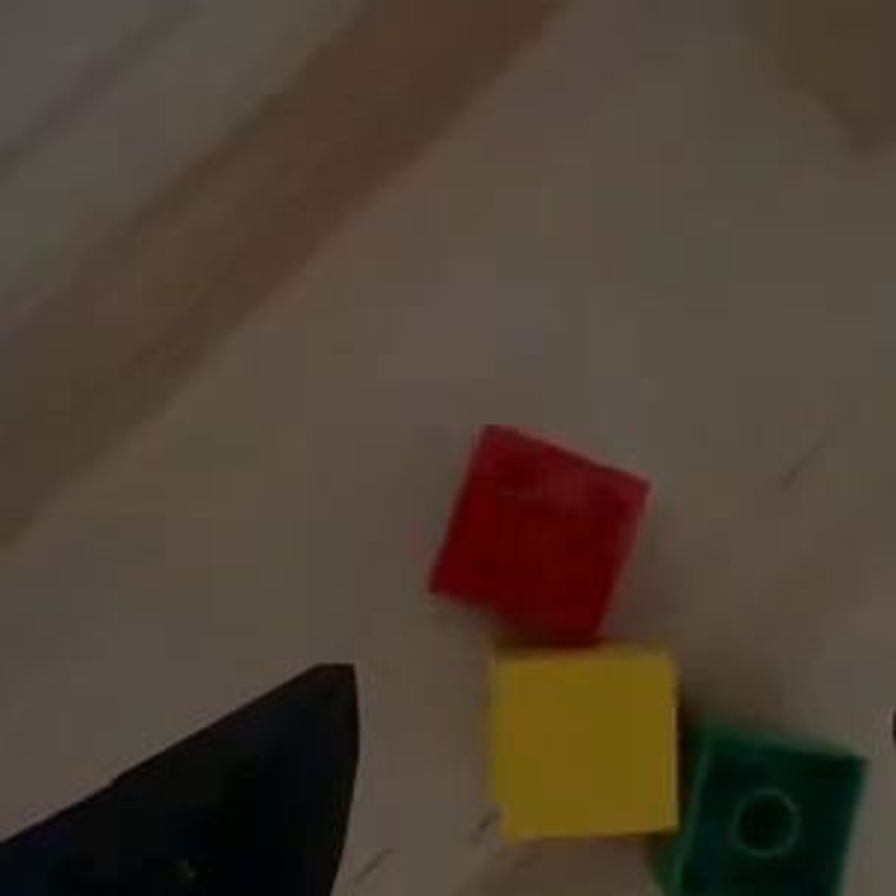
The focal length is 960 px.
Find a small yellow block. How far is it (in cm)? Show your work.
Position in the image: (585, 705)
Opposite edges: (493, 744), (676, 744)
Span in pixels = 676 - 493 = 183 px
Physical span ≈ 3.1 cm
Distance = focal length · physical span / span in pixels = 960 · 3.1 / 183 = 16.3 cm
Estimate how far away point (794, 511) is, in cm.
19.6
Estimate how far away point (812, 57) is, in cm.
19.7
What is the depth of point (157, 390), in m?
0.18
